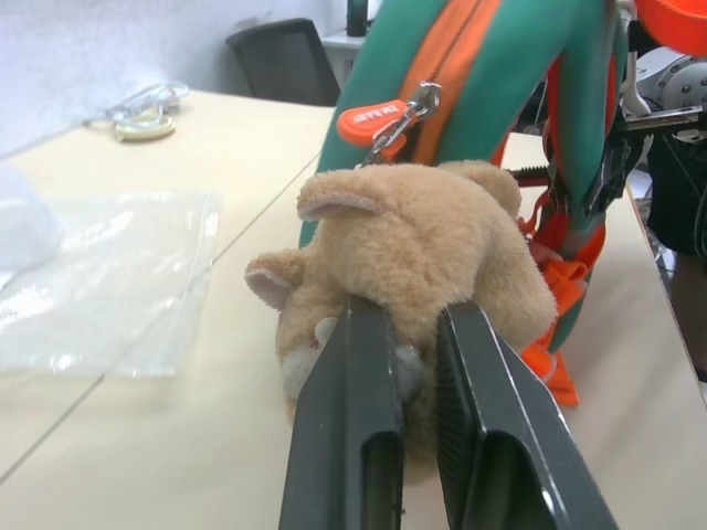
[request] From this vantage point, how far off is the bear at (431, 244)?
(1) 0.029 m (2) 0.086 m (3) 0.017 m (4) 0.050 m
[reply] 2
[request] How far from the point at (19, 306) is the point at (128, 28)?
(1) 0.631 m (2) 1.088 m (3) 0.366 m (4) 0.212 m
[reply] 1
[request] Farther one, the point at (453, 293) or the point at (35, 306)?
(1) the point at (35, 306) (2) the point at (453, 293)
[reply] 1
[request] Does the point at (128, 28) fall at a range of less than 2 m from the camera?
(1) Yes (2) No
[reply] 1
